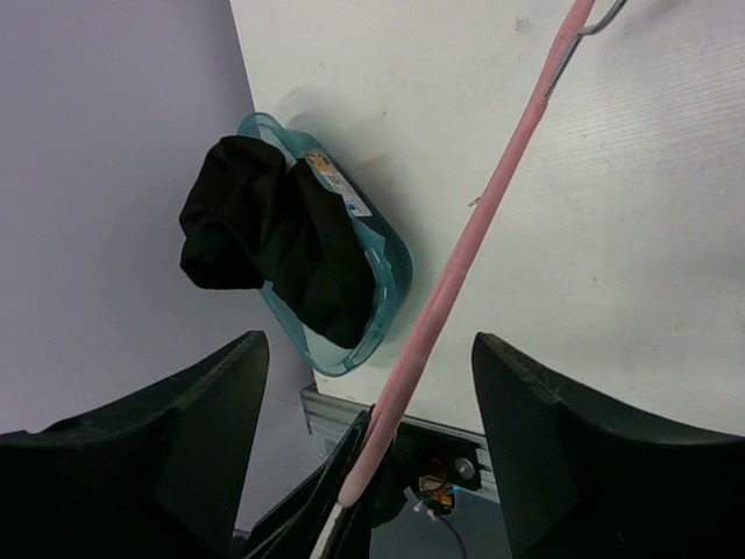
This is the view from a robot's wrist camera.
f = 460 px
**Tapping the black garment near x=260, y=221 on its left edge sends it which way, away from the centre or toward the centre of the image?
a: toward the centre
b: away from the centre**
a

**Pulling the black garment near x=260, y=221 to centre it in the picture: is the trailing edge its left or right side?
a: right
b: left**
b

